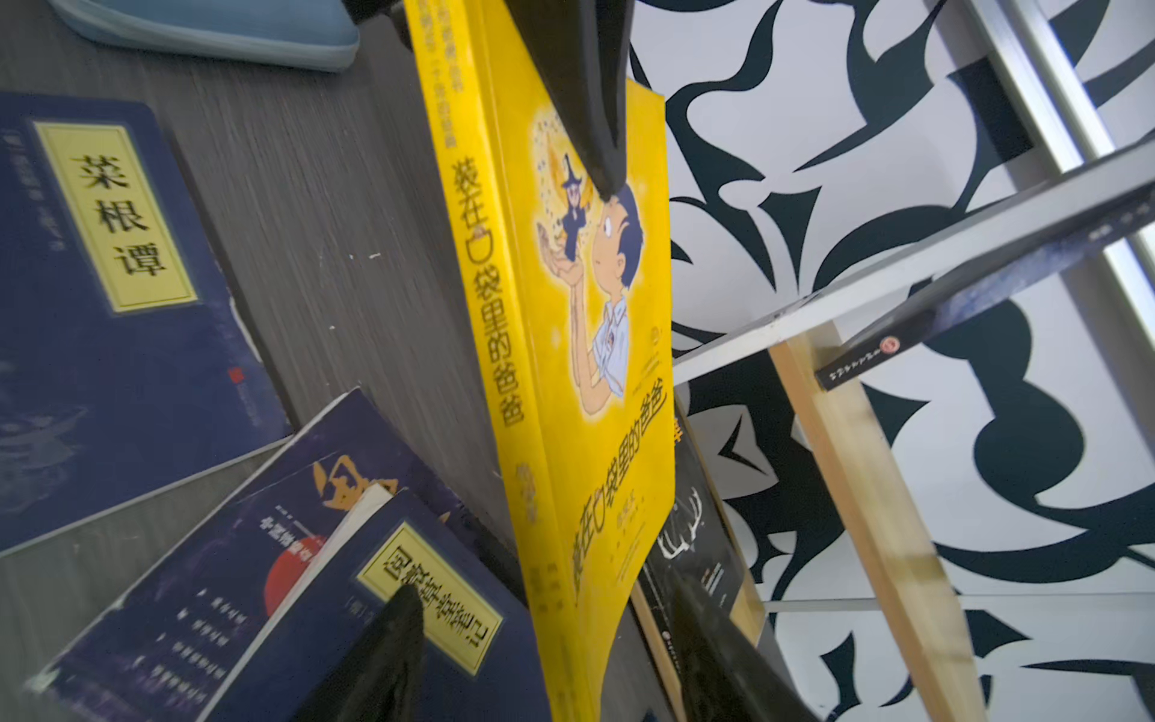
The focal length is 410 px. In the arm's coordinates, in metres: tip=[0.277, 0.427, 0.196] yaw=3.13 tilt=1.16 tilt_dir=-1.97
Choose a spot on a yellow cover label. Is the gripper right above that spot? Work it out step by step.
Yellow cover label: at (118, 219)
Spot straight below the gripper: (338, 613)
Offset right in the picture ≈ -0.137 m
Offset up in the picture ≈ 0.154 m
Picture right, in the arm's axes = (cos(yaw), sin(yaw)) = (cos(3.13), sin(3.13)) = (-1.000, 0.012)
Picture up, in the arm's axes = (-sin(yaw), cos(yaw)) = (-0.012, -1.000)
Move = offset right · picture right + offset up · picture up = -0.137 · (-1.000, 0.012) + 0.154 · (-0.012, -1.000) = (0.135, -0.156) m
Goal = tip + move = (0.277, 0.427) + (0.135, -0.156) = (0.412, 0.271) m
Length of the move = √(0.135² + (-0.156)²) = 0.206 m
Lined up (within 0.02 m)? 0.206 ≥ 0.02, so no
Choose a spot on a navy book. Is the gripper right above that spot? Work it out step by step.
Navy book: at (138, 397)
Spot straight below the gripper: (338, 613)
Offset right in the picture ≈ -0.099 m
Offset up in the picture ≈ 0.079 m
Picture right, in the arm's axes = (cos(yaw), sin(yaw)) = (cos(3.13), sin(3.13)) = (-1.000, 0.012)
Picture up, in the arm's axes = (-sin(yaw), cos(yaw)) = (-0.012, -1.000)
Move = offset right · picture right + offset up · picture up = -0.099 · (-1.000, 0.012) + 0.079 · (-0.012, -1.000) = (0.098, -0.080) m
Goal = tip + move = (0.277, 0.427) + (0.098, -0.080) = (0.375, 0.347) m
Length of the move = √(0.098² + (-0.080)²) = 0.127 m
Lined up (within 0.02 m)? 0.127 ≥ 0.02, so no
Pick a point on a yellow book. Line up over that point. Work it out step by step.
Yellow book: at (563, 257)
Spot straight below the gripper: (338, 613)
Offset right in the picture ≈ -0.008 m (measured parallel to the ground, though from here the point appears right of the landing spot)
Offset up in the picture ≈ 0.084 m
Picture right, in the arm's axes = (cos(yaw), sin(yaw)) = (cos(3.13), sin(3.13)) = (-1.000, 0.012)
Picture up, in the arm's axes = (-sin(yaw), cos(yaw)) = (-0.012, -1.000)
Move = offset right · picture right + offset up · picture up = -0.008 · (-1.000, 0.012) + 0.084 · (-0.012, -1.000) = (0.007, -0.084) m
Goal = tip + move = (0.277, 0.427) + (0.007, -0.084) = (0.284, 0.343) m
Length of the move = √(0.007² + (-0.084)²) = 0.084 m
Lined up to begin with (within 0.02 m)? 0.084 ≥ 0.02, so no
